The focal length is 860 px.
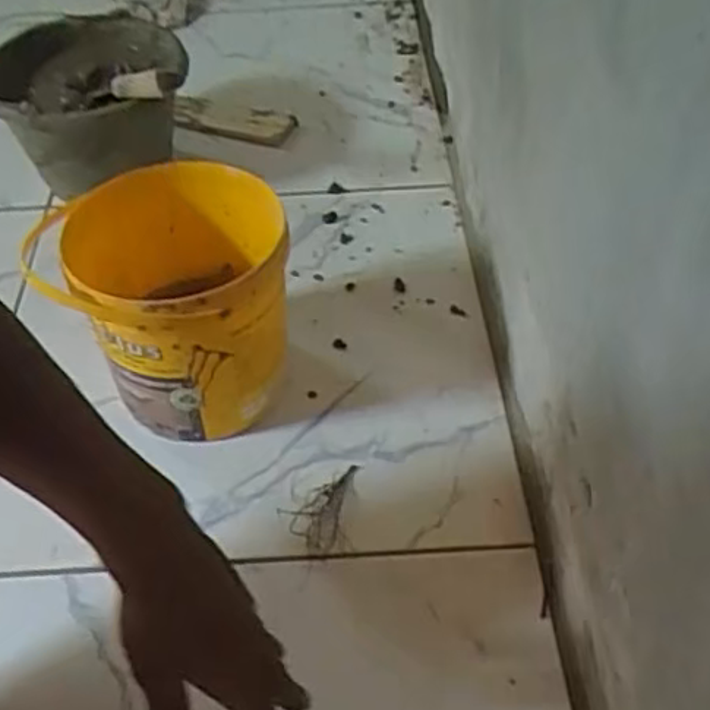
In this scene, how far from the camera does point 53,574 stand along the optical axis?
71.2 centimetres

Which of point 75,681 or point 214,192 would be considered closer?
point 75,681

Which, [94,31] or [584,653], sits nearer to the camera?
[584,653]

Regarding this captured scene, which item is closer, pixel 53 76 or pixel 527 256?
pixel 527 256

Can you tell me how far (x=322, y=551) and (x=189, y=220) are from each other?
0.333m

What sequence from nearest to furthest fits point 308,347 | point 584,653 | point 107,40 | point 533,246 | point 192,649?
1. point 192,649
2. point 584,653
3. point 533,246
4. point 308,347
5. point 107,40

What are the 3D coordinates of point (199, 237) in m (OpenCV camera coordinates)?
(-0.148, -0.112, 0.817)

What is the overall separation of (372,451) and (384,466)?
17mm

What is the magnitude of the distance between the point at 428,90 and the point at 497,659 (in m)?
0.852

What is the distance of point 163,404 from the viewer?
0.760 m

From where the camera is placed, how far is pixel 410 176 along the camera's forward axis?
1.119 meters

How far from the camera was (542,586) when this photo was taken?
0.695 m

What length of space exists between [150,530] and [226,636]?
6.8 cm

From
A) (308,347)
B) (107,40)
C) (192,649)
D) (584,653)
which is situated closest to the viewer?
(192,649)

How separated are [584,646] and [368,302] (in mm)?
451

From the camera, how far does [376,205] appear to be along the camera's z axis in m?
1.053

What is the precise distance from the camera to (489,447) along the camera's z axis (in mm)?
807

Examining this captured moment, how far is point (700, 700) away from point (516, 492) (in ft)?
1.166

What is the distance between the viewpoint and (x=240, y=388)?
0.766m

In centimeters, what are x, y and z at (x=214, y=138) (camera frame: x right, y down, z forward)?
(-18.8, -28.9, 113.8)

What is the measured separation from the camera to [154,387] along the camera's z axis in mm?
734

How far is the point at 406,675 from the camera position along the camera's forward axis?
2.146 ft

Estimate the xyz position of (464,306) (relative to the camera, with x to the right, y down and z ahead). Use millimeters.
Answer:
(117, -51, 916)
